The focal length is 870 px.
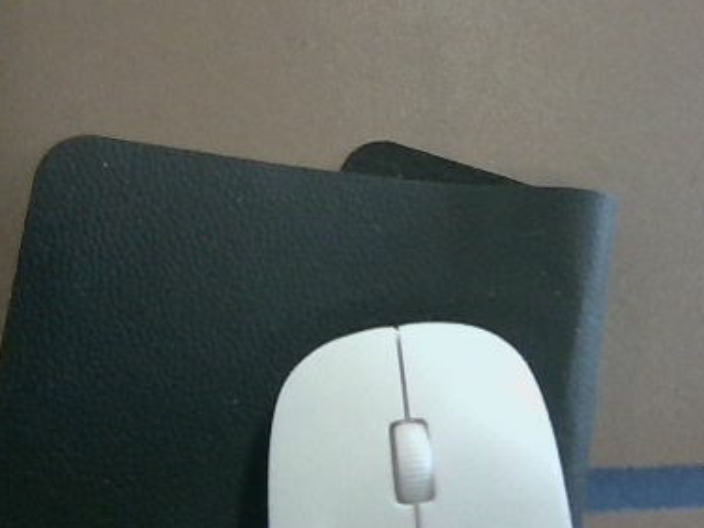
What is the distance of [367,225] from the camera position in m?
0.202

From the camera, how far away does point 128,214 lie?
19.7 cm

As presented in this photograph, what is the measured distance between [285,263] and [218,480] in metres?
0.049

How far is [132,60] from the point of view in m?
0.205

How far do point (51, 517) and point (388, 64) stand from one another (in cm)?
12.7

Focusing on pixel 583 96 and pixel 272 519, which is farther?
pixel 583 96

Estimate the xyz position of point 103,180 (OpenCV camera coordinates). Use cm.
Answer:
(-5.5, -1.9, 19.8)

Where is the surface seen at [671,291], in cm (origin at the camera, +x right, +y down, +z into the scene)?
(7.9, 0.7, 21.3)

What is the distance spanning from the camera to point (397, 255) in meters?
0.201

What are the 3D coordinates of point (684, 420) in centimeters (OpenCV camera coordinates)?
(8.0, 3.8, 20.7)

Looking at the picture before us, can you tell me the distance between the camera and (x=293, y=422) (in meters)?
0.176

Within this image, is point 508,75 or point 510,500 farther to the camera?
point 508,75

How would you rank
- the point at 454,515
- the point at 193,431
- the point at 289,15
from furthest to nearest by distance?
the point at 289,15
the point at 193,431
the point at 454,515

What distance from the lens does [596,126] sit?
0.219 m

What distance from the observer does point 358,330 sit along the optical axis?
19.7 cm

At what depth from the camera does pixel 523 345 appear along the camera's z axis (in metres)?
0.198

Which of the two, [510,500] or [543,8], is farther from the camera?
[543,8]

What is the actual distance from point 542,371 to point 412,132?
65 mm

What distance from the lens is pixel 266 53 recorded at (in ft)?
0.690

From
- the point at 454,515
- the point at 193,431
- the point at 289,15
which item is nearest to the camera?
the point at 454,515

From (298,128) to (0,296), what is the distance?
0.075m

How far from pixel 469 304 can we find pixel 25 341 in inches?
3.79

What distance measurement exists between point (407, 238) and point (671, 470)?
0.083 meters
